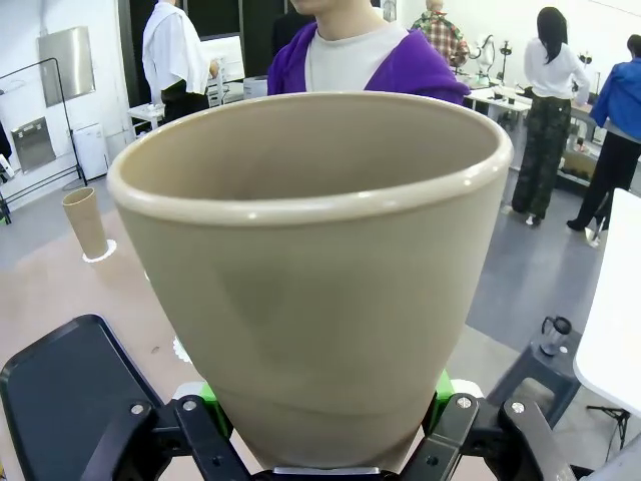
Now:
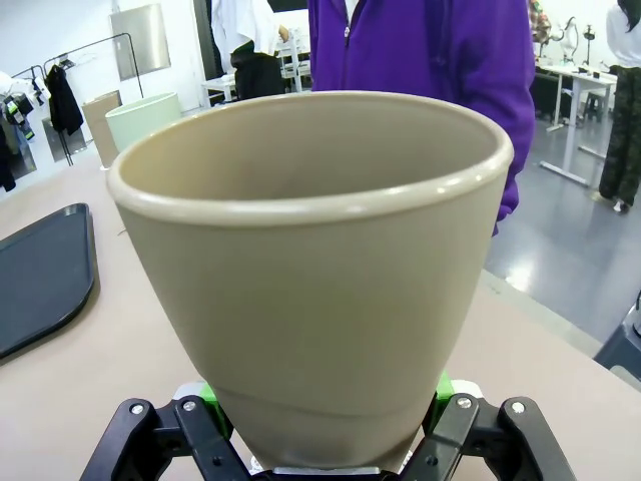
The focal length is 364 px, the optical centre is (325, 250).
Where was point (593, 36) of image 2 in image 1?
[509, 51]
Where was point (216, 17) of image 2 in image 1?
[148, 52]
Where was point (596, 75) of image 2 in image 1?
[511, 101]
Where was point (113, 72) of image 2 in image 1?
[39, 99]
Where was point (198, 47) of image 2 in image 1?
[122, 72]
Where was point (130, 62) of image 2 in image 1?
[56, 88]
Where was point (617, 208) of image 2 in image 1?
[529, 222]
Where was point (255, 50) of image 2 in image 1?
[188, 90]
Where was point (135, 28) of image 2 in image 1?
[61, 52]
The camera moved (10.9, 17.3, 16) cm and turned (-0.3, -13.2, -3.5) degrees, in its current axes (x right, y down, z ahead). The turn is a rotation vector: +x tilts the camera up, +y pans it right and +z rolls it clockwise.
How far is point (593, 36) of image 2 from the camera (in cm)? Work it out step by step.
Same point in image 1: (509, 51)
Lens distortion: too large to triangulate
Depth ≈ 293.5 cm
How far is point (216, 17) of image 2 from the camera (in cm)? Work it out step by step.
Same point in image 1: (148, 52)
Lens distortion: too large to triangulate
Depth ≈ 197.8 cm
